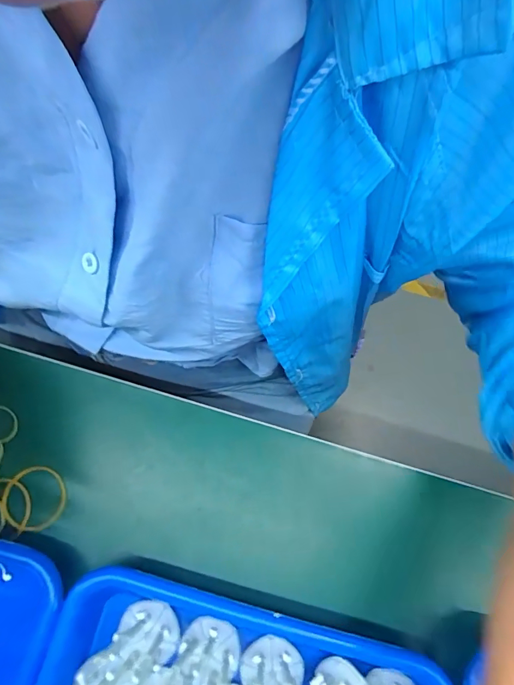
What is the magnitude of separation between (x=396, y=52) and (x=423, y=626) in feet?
1.053

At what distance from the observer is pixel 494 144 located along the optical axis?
0.160m

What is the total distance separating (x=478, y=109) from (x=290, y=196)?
7.9cm

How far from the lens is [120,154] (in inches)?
7.74

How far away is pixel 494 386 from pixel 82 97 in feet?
0.883

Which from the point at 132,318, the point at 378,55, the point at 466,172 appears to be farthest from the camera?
the point at 132,318

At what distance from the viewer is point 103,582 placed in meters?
0.254

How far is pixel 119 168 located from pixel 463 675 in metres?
0.349

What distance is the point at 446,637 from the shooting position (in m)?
0.252

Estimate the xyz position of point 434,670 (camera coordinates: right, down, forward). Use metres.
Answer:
(0.108, 0.200, 0.234)

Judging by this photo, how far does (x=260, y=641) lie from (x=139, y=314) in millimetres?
221

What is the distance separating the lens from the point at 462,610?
0.848 feet

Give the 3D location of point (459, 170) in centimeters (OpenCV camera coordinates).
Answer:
(8.6, -7.2, 17.3)

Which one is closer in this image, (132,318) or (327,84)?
(327,84)

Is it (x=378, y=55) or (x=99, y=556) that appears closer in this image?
(x=378, y=55)

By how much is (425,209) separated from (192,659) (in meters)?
0.295

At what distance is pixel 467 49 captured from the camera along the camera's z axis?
134 mm

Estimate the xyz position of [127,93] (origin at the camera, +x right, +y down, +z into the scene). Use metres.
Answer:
(-0.054, -0.105, 0.179)

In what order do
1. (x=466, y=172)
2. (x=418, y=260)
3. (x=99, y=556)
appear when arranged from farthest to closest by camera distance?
1. (x=99, y=556)
2. (x=418, y=260)
3. (x=466, y=172)

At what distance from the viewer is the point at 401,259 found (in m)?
0.240

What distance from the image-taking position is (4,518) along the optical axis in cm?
28.7

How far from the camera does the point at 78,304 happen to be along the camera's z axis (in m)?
0.264

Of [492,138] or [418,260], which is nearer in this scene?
[492,138]
